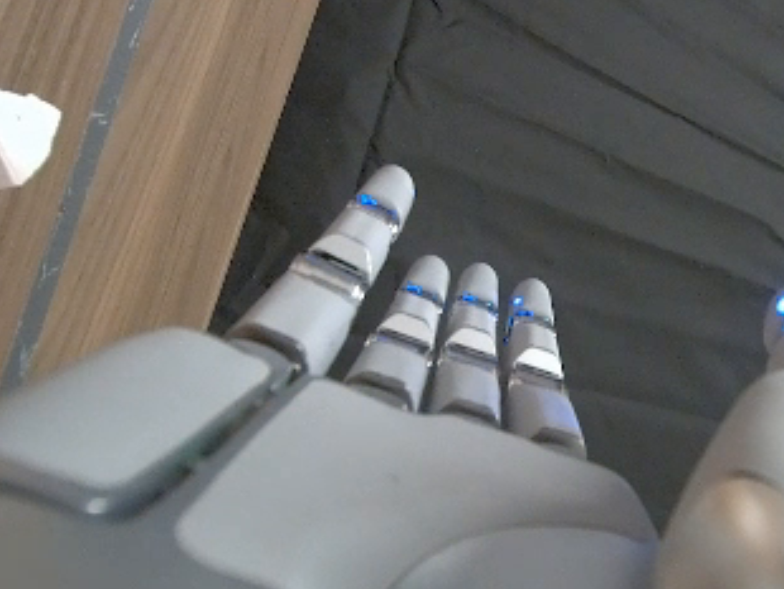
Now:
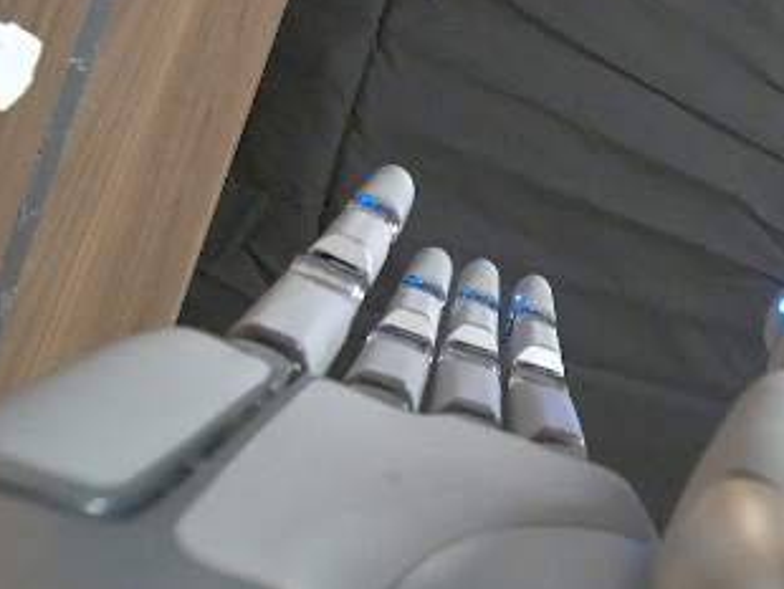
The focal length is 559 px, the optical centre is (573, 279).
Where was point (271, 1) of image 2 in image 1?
[291, 39]
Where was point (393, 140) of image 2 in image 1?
[411, 171]
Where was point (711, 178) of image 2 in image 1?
[732, 201]
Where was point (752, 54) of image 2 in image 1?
[771, 75]
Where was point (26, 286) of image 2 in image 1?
[46, 343]
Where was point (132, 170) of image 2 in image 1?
[153, 217]
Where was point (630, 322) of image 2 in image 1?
[652, 349]
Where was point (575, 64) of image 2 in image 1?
[592, 90]
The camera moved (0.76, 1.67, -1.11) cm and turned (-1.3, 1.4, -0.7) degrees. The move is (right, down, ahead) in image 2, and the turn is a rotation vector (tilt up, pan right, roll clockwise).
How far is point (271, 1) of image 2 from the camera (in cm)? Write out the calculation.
In image 1: (291, 39)
Lens distortion: small, but non-square pixels can throw off triangulation
Depth by eye ≈ 48.6 cm
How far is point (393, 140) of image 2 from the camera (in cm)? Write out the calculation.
In image 1: (411, 171)
Lens distortion: small, but non-square pixels can throw off triangulation
Depth by eye ≈ 65.1 cm
